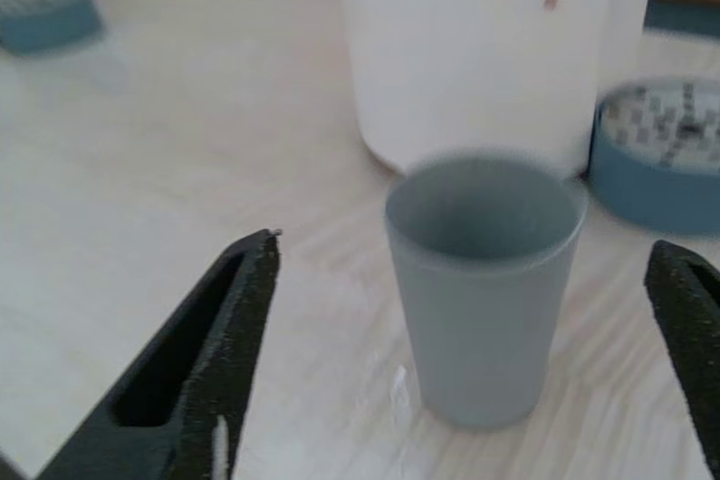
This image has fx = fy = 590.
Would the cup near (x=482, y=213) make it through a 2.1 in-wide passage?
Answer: no
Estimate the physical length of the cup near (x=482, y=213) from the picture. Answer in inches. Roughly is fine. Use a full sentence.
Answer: The span of the cup near (x=482, y=213) along its longest direction is 5 in.
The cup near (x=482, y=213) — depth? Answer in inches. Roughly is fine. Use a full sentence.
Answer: The camera is separated from the cup near (x=482, y=213) by 11 in.
